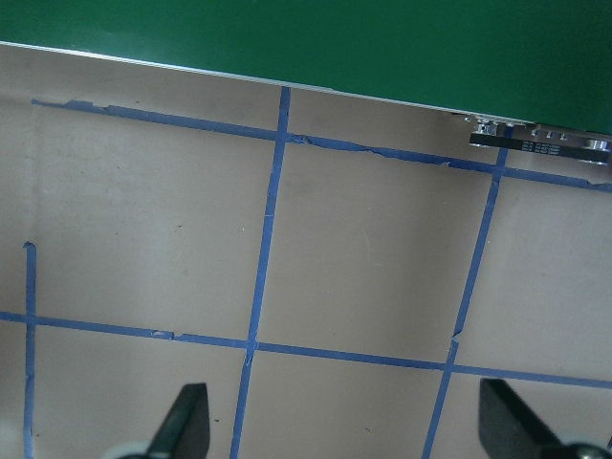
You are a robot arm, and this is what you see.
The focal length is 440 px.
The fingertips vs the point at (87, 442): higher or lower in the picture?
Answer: higher
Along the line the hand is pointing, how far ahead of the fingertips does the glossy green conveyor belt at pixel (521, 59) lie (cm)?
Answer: 24.1 centimetres
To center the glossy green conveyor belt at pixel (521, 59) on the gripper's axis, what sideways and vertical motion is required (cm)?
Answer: right: 17.3 centimetres / up: 18.5 centimetres
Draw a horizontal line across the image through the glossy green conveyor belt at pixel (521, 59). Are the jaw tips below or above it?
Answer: below
